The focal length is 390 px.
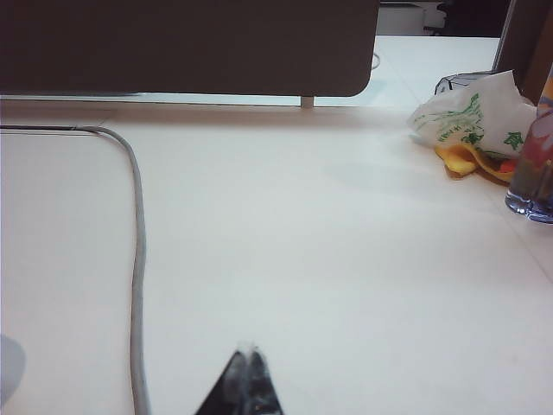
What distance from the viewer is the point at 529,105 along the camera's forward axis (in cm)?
41.7

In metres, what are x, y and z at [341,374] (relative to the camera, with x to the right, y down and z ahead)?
(0.038, 0.106, 0.249)

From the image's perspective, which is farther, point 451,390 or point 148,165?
point 148,165

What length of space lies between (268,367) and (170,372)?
0.062 m

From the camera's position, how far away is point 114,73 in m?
0.669

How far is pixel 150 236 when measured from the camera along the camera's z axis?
0.370 meters

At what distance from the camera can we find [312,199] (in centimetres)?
42.8

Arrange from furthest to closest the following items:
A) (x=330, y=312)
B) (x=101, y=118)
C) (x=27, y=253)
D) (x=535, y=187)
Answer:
(x=101, y=118) > (x=535, y=187) > (x=27, y=253) > (x=330, y=312)

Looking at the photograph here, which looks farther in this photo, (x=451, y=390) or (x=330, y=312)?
(x=330, y=312)

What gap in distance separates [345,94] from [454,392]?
51.3cm

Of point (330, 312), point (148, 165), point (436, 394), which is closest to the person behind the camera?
point (436, 394)

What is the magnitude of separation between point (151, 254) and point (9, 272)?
0.374ft

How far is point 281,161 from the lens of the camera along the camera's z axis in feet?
1.674

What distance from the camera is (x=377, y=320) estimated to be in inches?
11.27

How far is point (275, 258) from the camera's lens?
0.345m

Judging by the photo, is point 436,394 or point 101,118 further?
point 101,118

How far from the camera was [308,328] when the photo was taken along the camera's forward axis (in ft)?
0.915

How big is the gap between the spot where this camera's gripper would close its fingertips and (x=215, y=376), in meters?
0.170

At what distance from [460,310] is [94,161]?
17.62 inches

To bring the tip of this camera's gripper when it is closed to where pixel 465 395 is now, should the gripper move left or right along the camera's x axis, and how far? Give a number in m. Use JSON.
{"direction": "right", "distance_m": 0.119}

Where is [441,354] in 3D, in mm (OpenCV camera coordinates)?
(106, 98, 262)

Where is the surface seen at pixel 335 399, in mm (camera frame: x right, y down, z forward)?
(32, 115, 235)

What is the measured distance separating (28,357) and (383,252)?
28.1cm

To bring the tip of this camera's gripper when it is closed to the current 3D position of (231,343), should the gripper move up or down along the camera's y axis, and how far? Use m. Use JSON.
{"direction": "down", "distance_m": 0.056}

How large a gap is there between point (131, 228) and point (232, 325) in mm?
161

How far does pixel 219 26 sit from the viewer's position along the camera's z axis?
0.609 m

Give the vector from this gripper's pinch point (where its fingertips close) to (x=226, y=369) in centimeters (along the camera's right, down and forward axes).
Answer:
(-2.6, 6.7, 15.5)
